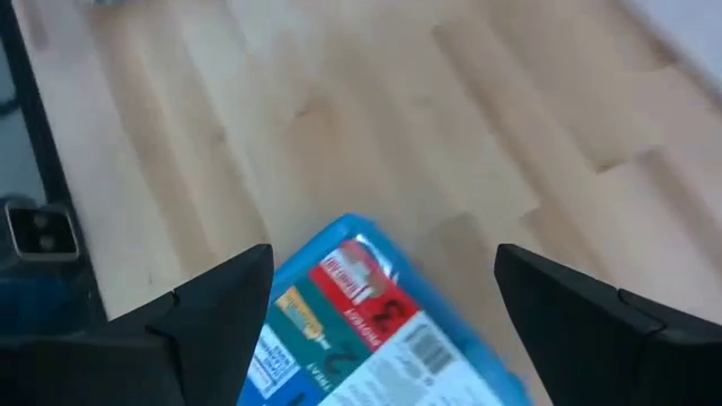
In camera coordinates, point (157, 74) has a depth of 0.305 meters.
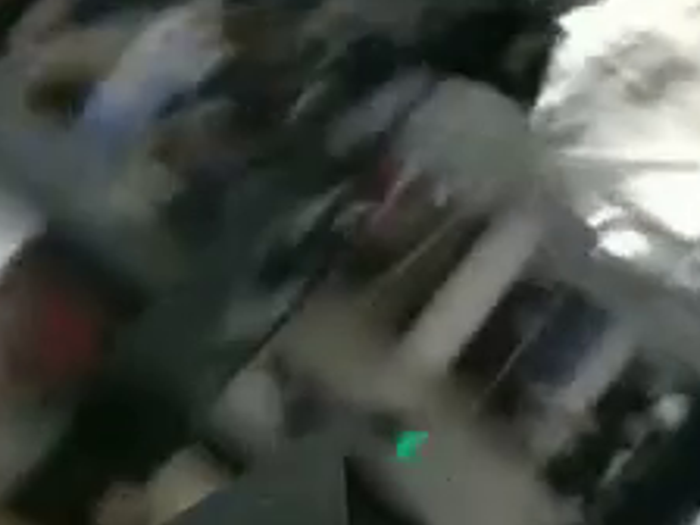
In camera coordinates, point (67, 485) has a depth of 0.733 meters.
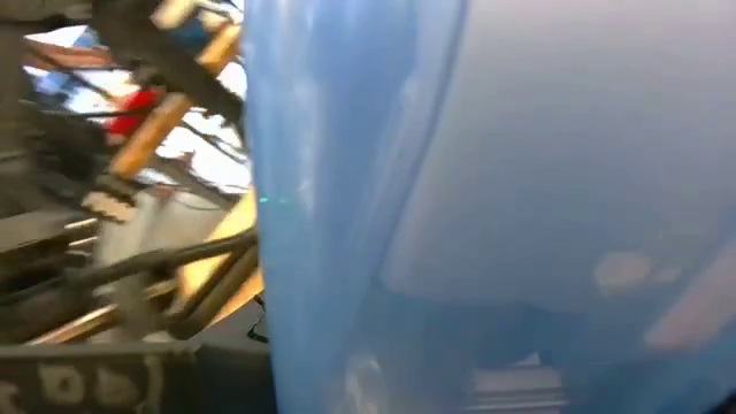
In camera coordinates, point (27, 380) has a depth of 0.034 meters.
